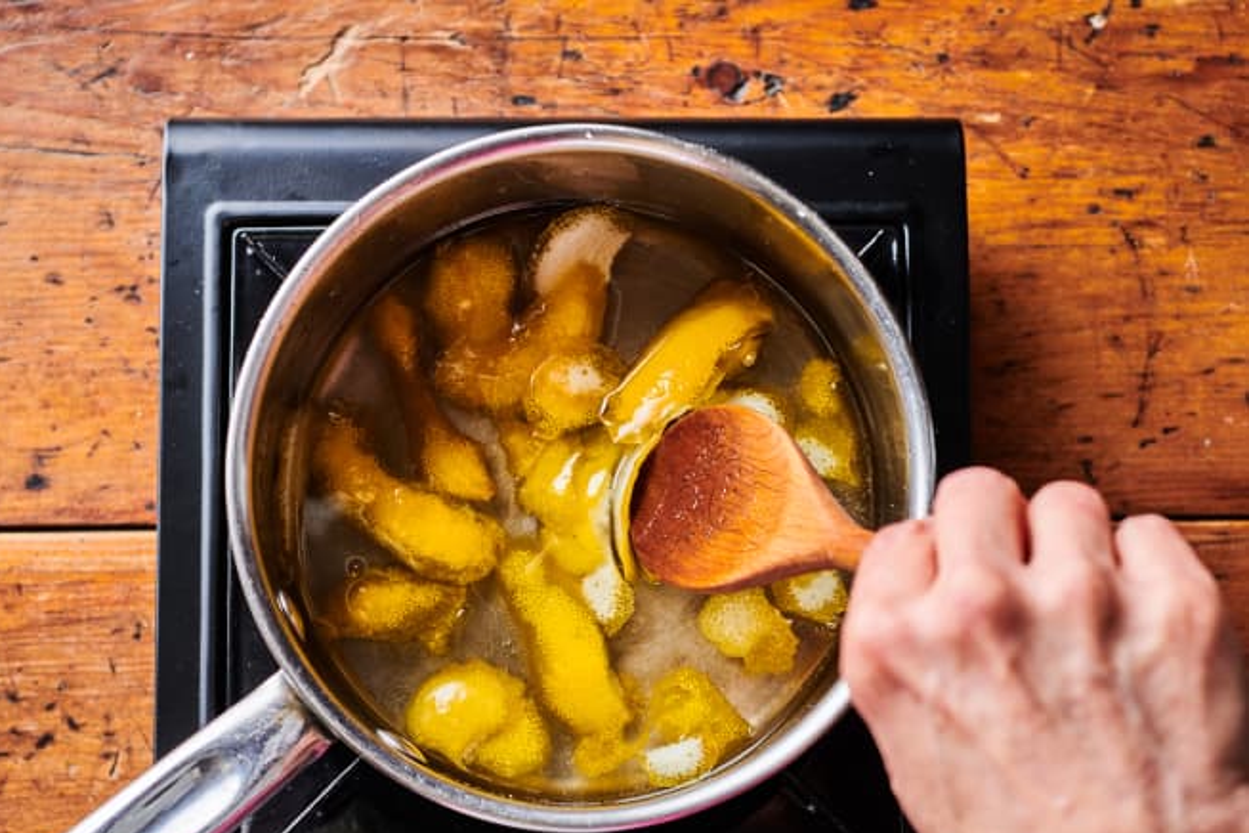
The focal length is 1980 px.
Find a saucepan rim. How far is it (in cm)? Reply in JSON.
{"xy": [253, 415], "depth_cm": 51.2}
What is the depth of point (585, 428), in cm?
56.9
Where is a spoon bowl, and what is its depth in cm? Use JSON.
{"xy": [736, 507], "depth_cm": 52.7}
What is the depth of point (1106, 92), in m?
0.63
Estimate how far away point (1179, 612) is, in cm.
44.6
